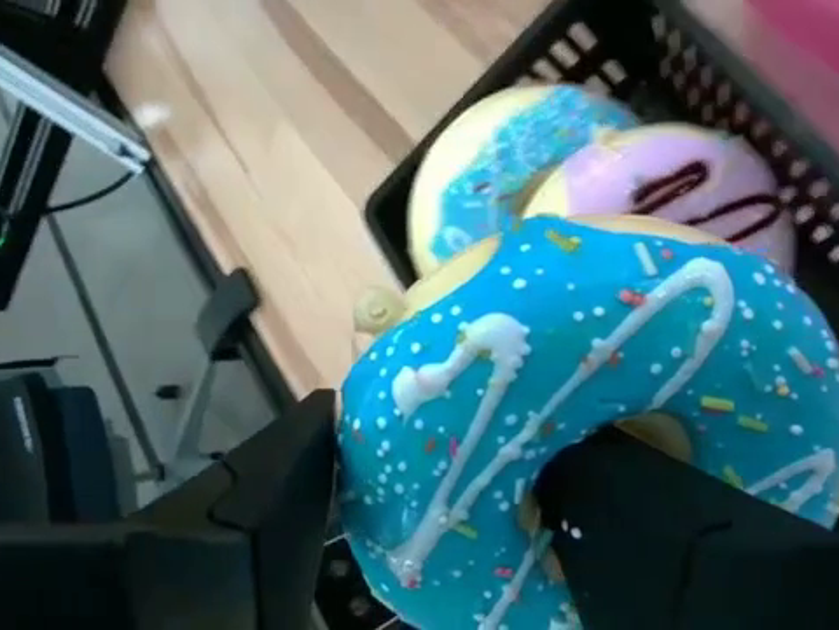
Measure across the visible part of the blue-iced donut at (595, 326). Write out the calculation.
Actual size: about 7.6 cm
Edge pixels: (342, 501), (821, 317)
Size in the image = sqrt((821 - 342)^2 + (501 - 317)^2) = 513 px
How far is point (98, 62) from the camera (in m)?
0.43
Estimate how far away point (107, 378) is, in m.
2.11
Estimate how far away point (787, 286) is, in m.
0.08
